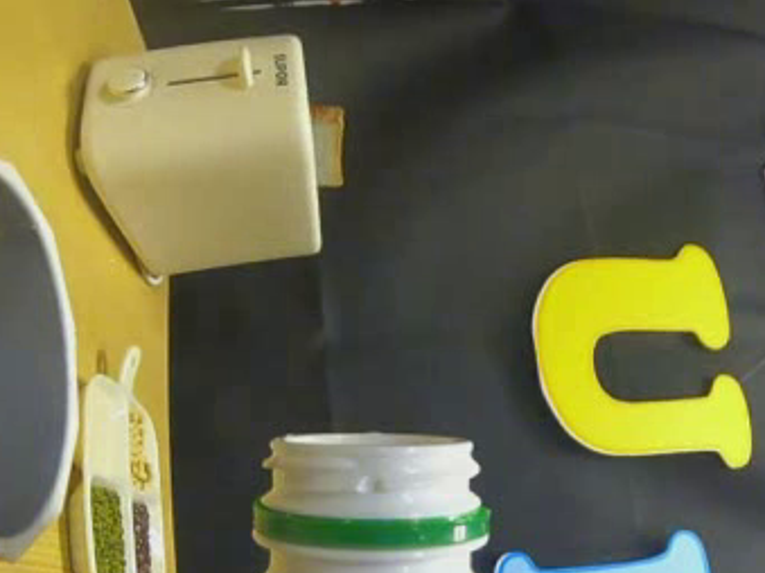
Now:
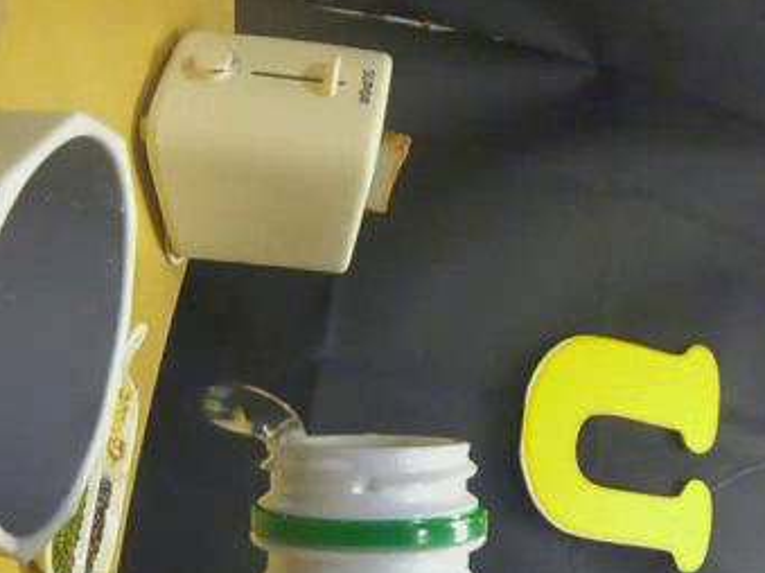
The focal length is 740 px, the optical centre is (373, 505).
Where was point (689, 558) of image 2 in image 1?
[736, 453]
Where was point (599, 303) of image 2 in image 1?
[579, 227]
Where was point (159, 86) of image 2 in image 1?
[83, 118]
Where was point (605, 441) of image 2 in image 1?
[622, 356]
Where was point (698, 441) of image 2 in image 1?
[713, 337]
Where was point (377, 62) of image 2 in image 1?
[285, 44]
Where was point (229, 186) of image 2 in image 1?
[179, 195]
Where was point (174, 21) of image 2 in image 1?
[79, 54]
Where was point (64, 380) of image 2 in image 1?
[16, 404]
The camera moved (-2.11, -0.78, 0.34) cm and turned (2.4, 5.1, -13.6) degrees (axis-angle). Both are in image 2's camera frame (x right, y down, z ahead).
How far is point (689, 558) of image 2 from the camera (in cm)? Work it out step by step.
In image 1: (736, 453)
Lens distortion: too large to triangulate
Depth ≈ 86.7 cm
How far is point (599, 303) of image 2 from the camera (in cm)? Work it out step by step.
In image 1: (579, 227)
Lens distortion: too large to triangulate
Depth ≈ 87.4 cm
